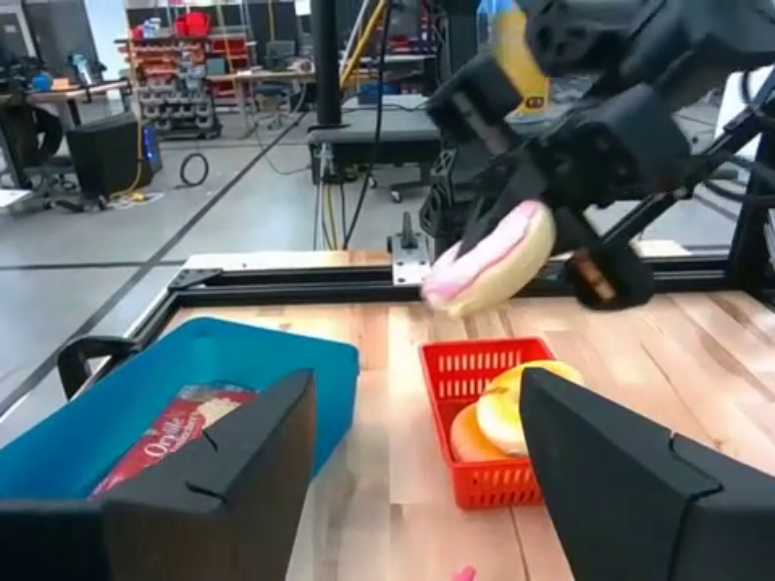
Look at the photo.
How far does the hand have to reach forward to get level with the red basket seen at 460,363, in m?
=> 0.322 m
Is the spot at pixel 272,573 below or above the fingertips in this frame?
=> below
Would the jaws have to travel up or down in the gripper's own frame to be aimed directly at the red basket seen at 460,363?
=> down
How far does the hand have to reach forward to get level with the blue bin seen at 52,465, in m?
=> 0.220 m
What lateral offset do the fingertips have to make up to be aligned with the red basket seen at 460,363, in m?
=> right by 0.066 m
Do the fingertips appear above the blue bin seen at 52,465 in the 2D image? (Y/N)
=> Y
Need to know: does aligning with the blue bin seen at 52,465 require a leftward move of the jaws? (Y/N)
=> Y
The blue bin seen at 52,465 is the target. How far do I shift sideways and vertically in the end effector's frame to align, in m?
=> left by 0.249 m, then down by 0.194 m
